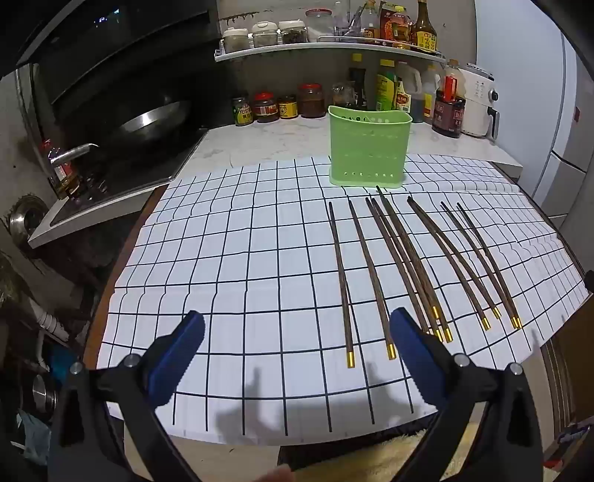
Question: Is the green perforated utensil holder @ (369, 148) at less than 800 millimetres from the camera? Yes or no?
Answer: yes

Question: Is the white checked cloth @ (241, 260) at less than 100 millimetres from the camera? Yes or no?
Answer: no

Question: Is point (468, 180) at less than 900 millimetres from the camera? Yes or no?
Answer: yes

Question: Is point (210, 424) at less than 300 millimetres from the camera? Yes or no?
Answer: yes

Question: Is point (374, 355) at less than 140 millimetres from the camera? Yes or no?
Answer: no

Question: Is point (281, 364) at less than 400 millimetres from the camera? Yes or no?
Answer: yes

